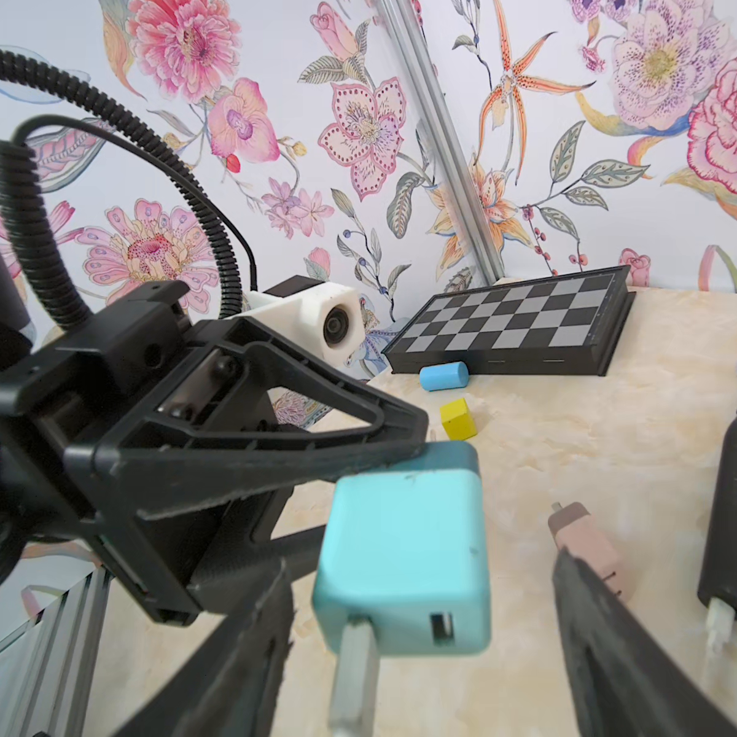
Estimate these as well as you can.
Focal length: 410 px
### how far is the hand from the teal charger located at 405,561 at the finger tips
9 millimeters.

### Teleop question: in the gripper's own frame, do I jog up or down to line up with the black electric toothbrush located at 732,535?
Down.

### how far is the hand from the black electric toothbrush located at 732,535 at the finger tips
233 millimeters.

